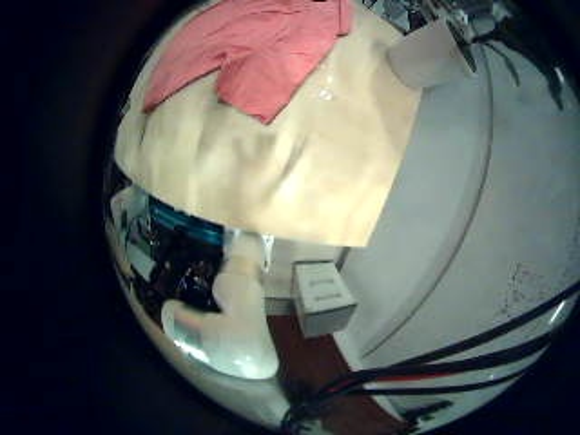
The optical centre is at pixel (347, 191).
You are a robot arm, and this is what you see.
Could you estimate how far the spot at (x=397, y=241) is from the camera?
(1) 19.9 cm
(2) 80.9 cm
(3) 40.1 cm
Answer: (2) 80.9 cm
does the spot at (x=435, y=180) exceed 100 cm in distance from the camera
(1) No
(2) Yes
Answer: (1) No
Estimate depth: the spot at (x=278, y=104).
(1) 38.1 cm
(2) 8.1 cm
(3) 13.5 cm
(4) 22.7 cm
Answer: (4) 22.7 cm
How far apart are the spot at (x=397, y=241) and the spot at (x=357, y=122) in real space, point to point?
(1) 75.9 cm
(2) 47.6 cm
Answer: (1) 75.9 cm
